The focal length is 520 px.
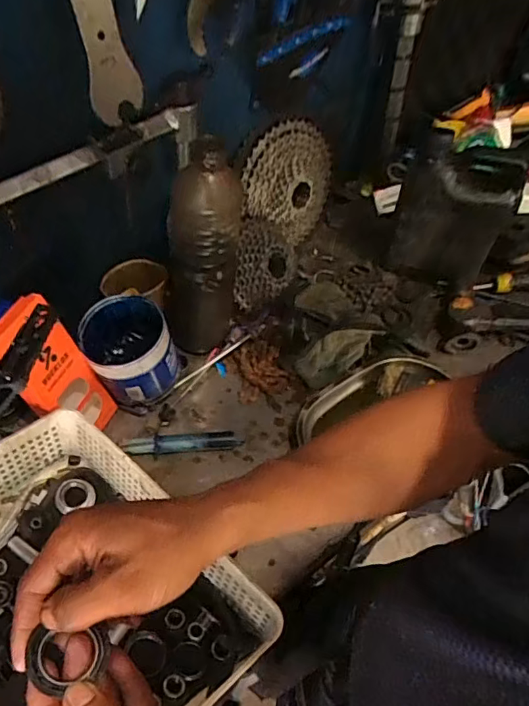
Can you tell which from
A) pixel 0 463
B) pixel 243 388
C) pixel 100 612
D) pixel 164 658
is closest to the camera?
pixel 100 612

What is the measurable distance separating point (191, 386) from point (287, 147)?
0.335 m

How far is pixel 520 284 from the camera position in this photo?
0.816 metres

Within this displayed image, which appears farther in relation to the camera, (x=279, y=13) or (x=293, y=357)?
(x=293, y=357)

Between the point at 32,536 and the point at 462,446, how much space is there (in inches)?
16.28

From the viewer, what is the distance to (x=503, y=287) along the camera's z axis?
81.4 centimetres

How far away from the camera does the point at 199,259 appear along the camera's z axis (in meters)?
0.582

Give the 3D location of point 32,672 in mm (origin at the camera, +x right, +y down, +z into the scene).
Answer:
(-132, 183, 253)

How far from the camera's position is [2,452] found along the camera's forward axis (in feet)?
1.640

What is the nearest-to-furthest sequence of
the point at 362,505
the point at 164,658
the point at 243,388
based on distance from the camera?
the point at 362,505 < the point at 164,658 < the point at 243,388

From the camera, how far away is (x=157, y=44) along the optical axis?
21.74 inches

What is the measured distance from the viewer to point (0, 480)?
514 mm

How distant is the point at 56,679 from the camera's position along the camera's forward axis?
0.260m

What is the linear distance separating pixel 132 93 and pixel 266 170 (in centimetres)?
26.5

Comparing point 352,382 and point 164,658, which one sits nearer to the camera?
point 164,658

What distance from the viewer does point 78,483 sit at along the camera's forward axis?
53.7cm

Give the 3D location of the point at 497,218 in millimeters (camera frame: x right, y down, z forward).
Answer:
(276, -152, 732)

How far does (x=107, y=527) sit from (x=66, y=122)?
0.388m

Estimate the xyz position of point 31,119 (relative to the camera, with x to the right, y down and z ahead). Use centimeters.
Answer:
(-20.9, -20.2, 47.8)

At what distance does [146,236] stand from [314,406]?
0.950 ft

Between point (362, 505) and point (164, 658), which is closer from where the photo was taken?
point (362, 505)

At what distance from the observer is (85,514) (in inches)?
11.09

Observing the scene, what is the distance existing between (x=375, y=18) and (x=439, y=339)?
383 millimetres
